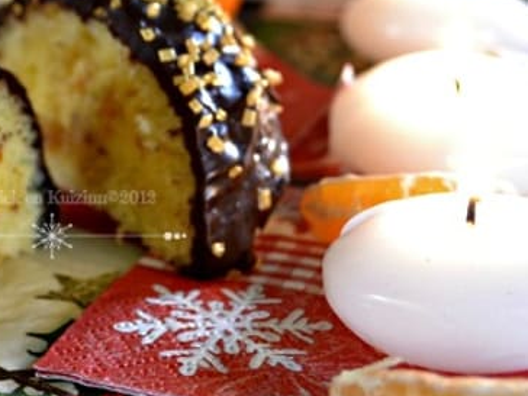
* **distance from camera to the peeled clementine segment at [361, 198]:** 0.423 m.
